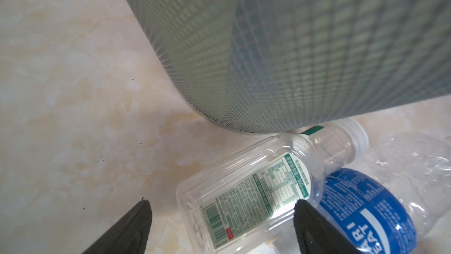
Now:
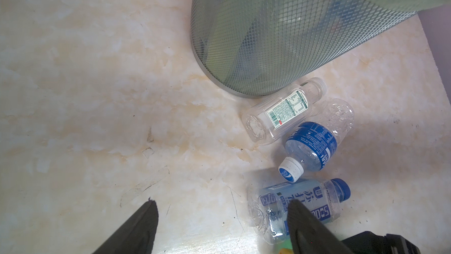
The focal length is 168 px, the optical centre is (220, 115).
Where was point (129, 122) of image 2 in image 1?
[77, 221]
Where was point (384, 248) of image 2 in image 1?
moved
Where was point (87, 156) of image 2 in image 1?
out of view
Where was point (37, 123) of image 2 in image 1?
out of view
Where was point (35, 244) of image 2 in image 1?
out of view
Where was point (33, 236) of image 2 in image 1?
out of view
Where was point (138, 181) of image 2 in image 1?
out of view
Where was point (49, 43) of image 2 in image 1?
out of view
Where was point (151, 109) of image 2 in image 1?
[112, 189]
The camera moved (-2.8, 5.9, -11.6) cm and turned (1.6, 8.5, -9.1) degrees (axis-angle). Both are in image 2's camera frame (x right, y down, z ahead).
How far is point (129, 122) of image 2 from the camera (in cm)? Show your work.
In image 1: (77, 221)
Lens distortion: small, but non-square pixels can throw off triangulation
Depth ≈ 23.9 cm
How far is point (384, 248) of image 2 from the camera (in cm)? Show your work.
In image 1: it moved, so can't triangulate
Depth ≈ 20.4 cm
